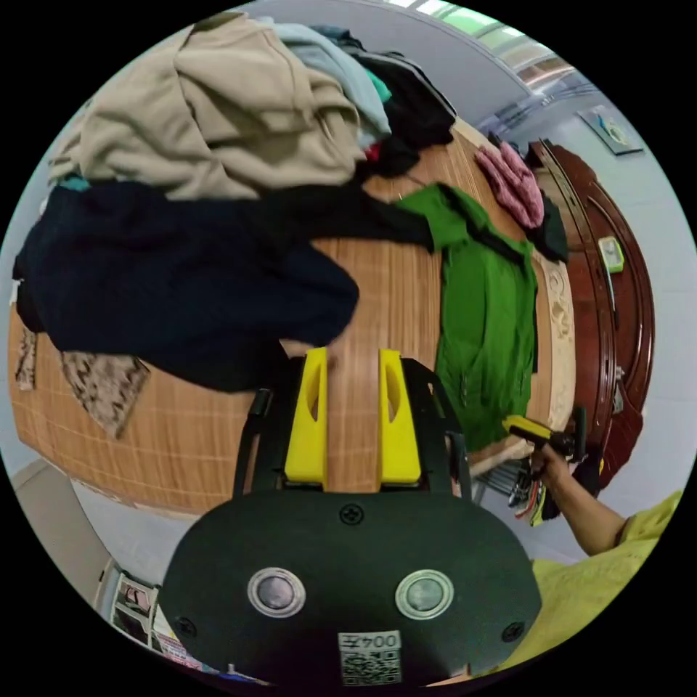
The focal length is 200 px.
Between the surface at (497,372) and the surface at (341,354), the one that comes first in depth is the surface at (341,354).
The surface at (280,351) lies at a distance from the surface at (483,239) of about 22 inches.
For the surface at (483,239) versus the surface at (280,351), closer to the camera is the surface at (280,351).
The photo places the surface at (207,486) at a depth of 9 inches.
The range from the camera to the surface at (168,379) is 8 inches.
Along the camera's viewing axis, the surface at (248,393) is 10 inches out.
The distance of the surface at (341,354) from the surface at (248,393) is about 6 inches.
